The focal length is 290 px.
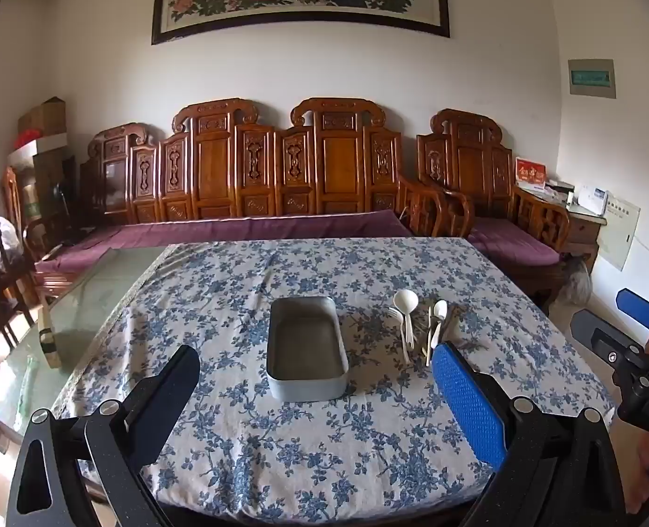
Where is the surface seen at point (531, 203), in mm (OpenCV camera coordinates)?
(1234, -356, 1366)

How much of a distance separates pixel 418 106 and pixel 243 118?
1004mm

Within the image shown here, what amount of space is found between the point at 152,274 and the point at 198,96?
3.938 feet

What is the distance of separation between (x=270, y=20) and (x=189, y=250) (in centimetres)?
137.0

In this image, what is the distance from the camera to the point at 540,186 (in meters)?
1.52

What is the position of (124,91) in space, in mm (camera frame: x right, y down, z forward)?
(-1261, -1102, 1250)

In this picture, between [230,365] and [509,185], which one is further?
[509,185]

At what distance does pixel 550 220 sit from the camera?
121.8cm

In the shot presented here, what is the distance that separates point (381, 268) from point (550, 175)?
1.88 m

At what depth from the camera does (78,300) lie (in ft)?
1.94

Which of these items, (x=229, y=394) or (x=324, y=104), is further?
(x=324, y=104)

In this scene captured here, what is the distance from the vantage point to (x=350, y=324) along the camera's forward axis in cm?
56.8

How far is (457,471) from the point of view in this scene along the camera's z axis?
0.28 metres

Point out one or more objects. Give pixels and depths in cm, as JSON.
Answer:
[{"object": "grey rectangular tin", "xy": [307, 349], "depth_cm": 50.2}, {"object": "bench", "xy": [254, 229], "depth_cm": 133.3}, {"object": "white ladle-like spoon", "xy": [405, 302], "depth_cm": 62.1}, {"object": "smaller white spoon", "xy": [439, 309], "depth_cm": 59.3}]

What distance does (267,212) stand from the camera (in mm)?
1541

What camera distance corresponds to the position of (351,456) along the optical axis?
1.037 feet

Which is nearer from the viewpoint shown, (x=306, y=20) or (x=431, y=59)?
(x=306, y=20)

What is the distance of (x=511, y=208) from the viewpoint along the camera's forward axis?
5.075 ft
